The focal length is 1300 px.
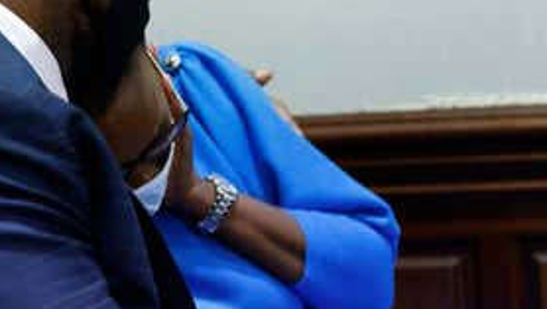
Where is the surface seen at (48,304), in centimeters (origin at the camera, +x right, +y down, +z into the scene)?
(-19, 12, 107)

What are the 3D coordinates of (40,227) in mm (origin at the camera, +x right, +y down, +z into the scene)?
(-198, 62, 1102)

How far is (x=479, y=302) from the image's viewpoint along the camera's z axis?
2.34 metres

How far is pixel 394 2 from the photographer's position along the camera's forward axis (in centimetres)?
237

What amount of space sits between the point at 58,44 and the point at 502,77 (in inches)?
48.0

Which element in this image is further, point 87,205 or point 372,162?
point 372,162

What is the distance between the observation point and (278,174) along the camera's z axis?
175cm

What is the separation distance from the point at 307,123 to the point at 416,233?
28 centimetres

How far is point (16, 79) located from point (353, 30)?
1.32m

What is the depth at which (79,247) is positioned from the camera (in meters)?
1.13

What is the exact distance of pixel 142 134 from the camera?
1.50 meters

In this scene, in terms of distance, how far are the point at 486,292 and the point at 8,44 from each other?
4.30 ft

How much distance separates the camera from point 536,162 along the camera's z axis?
7.51 feet

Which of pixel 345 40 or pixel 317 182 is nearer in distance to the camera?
pixel 317 182

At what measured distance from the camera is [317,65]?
7.86ft

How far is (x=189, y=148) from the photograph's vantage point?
5.16 ft

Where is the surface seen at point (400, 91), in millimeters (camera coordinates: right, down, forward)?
(234, -116, 2396)

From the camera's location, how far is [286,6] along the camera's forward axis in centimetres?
238

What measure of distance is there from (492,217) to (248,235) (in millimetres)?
820

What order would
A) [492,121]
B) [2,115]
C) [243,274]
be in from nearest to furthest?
1. [2,115]
2. [243,274]
3. [492,121]

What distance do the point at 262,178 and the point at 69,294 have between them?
71cm

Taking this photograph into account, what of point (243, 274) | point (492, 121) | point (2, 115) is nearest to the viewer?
point (2, 115)
